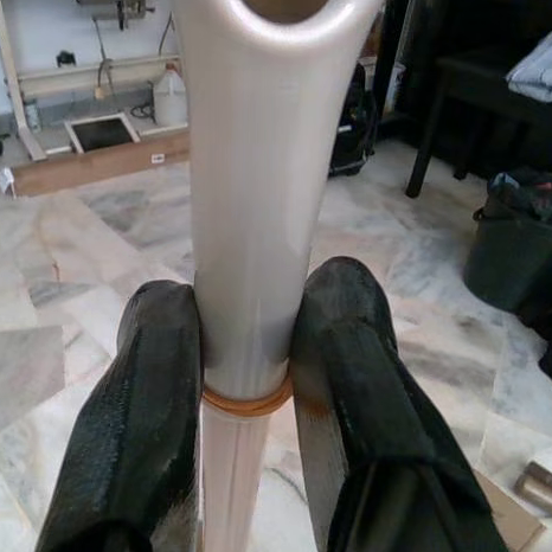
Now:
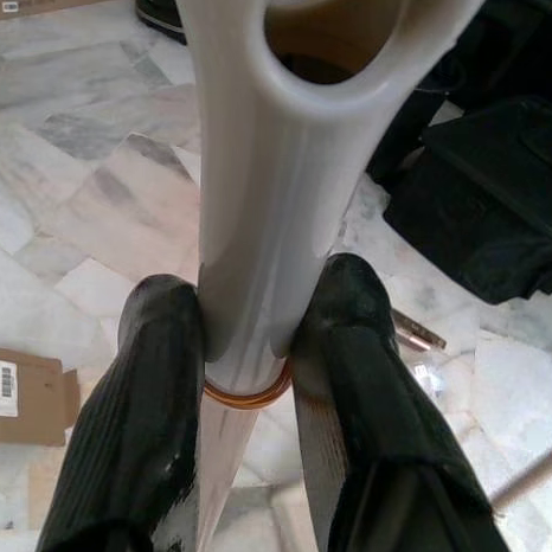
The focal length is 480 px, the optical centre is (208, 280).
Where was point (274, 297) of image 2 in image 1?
moved
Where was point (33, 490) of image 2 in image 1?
out of view
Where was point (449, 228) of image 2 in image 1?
out of view
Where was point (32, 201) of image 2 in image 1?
hidden
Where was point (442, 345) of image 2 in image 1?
out of view
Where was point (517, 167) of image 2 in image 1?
out of view
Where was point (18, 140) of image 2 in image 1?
[158, 275]
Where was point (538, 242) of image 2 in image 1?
out of view
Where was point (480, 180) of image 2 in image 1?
out of view
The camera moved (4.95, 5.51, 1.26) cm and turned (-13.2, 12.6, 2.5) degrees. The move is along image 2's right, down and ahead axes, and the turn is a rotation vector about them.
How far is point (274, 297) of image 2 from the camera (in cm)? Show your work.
In image 1: it moved, so can't triangulate
Depth ≈ 7.7 cm
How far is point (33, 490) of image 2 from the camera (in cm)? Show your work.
In image 1: out of view, so can't triangulate
Depth ≈ 68.2 cm
